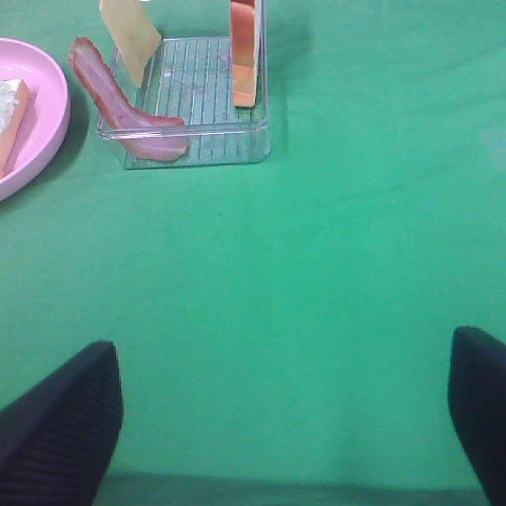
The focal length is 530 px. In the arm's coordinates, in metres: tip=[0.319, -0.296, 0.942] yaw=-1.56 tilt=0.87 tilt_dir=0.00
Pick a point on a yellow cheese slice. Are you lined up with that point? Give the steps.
Yellow cheese slice: pixel (136, 37)
Going straight down, the gripper lands at: (266, 464)
Offset right in the picture ≈ -0.116 m
Offset up in the picture ≈ 0.357 m
Picture right, in the arm's axes = (cos(yaw), sin(yaw)) = (cos(-1.56), sin(-1.56)) = (0.011, -1.000)
Picture up, in the arm's axes = (-sin(yaw), cos(yaw)) = (1.000, 0.011)
Move = offset right * picture right + offset up * picture up = -0.116 * (0.011, -1.000) + 0.357 * (1.000, 0.011) = (0.356, 0.120) m
Goal = tip + move = (0.319, -0.296) + (0.356, 0.120) = (0.675, -0.176) m
Distance to move = sqrt(0.356^2 + 0.120^2) = 0.376 m
Lined up (within 0.02 m)? 0.376 >= 0.02, so no
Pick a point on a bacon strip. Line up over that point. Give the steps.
Bacon strip: pixel (94, 74)
Going straight down, the gripper lands at: (266, 464)
Offset right in the picture ≈ -0.125 m
Offset up in the picture ≈ 0.261 m
Picture right, in the arm's axes = (cos(yaw), sin(yaw)) = (cos(-1.56), sin(-1.56)) = (0.011, -1.000)
Picture up, in the arm's axes = (-sin(yaw), cos(yaw)) = (1.000, 0.011)
Move = offset right * picture right + offset up * picture up = -0.125 * (0.011, -1.000) + 0.261 * (1.000, 0.011) = (0.260, 0.128) m
Goal = tip + move = (0.319, -0.296) + (0.260, 0.128) = (0.579, -0.168) m
Distance to move = sqrt(0.260^2 + 0.128^2) = 0.290 m
Lined up to begin with (within 0.02 m)? 0.290 >= 0.02, so no
